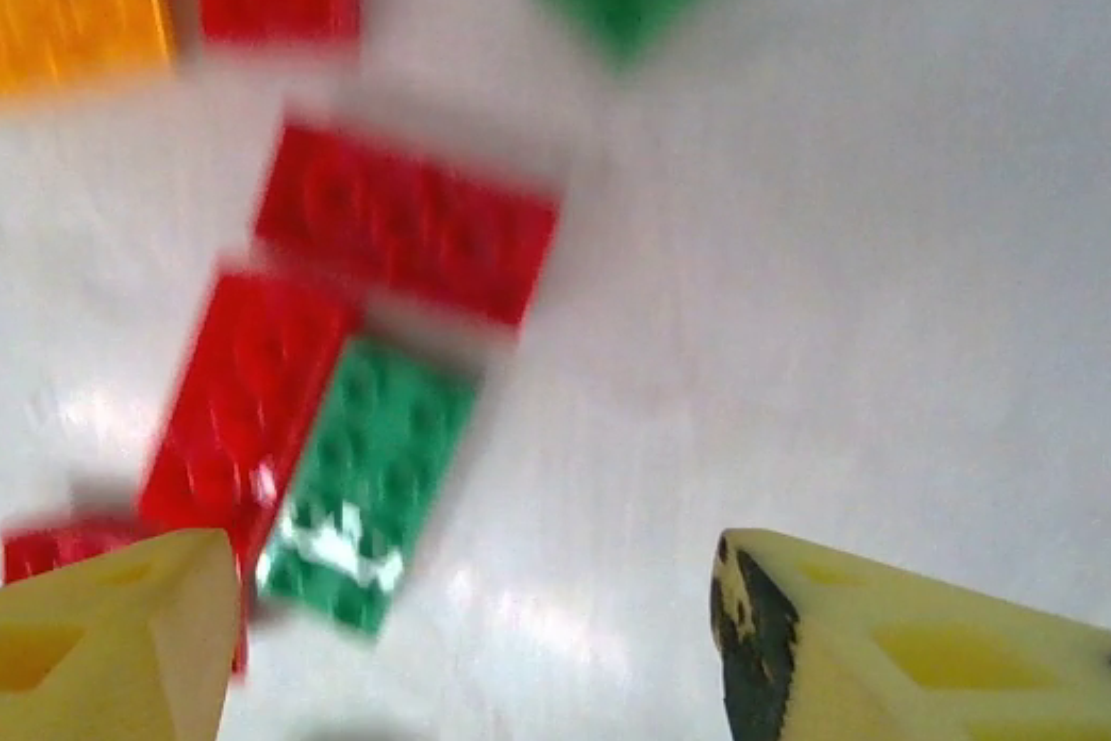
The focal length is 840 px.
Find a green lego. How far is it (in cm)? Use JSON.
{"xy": [392, 414], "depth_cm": 19.0}
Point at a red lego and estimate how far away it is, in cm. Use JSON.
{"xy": [377, 213], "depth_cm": 18.3}
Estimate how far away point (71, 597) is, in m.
0.074
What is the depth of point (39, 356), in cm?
22.2
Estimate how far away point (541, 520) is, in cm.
20.3
